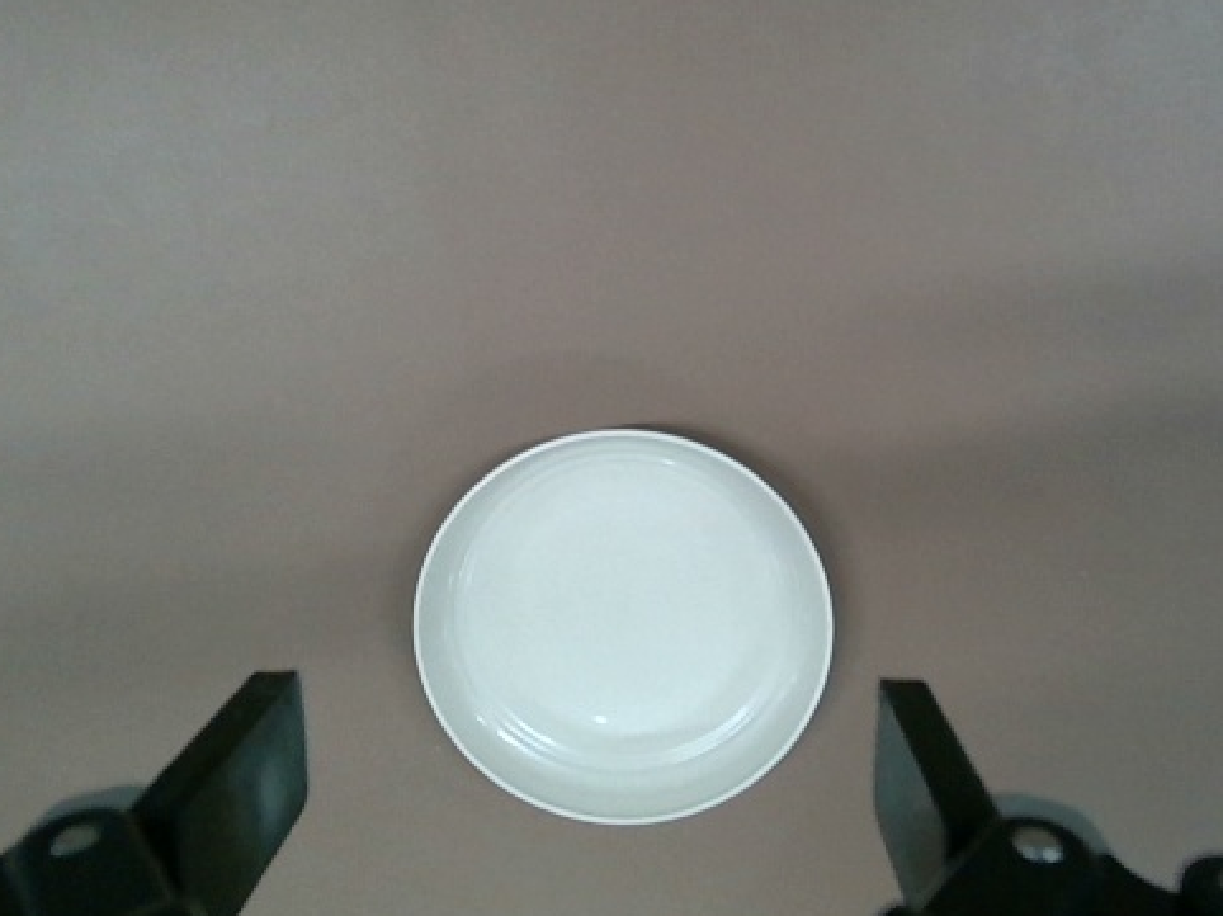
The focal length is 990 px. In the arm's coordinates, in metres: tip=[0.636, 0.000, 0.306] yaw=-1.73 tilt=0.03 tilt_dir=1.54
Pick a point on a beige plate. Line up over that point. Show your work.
Beige plate: at (625, 628)
Going straight down, the gripper lands at: (655, 393)
Offset right in the picture ≈ -0.017 m
Offset up in the picture ≈ -0.116 m
Picture right, in the arm's axes = (cos(yaw), sin(yaw)) = (cos(-1.73), sin(-1.73)) = (-0.159, -0.987)
Picture up, in the arm's axes = (-sin(yaw), cos(yaw)) = (0.987, -0.159)
Move = offset right × picture right + offset up × picture up = -0.017 × (-0.159, -0.987) + (-0.116) × (0.987, -0.159) = (-0.112, 0.035) m
Target = tip + move = (0.636, 0.000) + (-0.112, 0.035) = (0.524, 0.035) m
Distance to move = √((-0.112)² + 0.035²) = 0.117 m
Lined up before the move (within 0.02 m)? 0.117 ≥ 0.02, so no
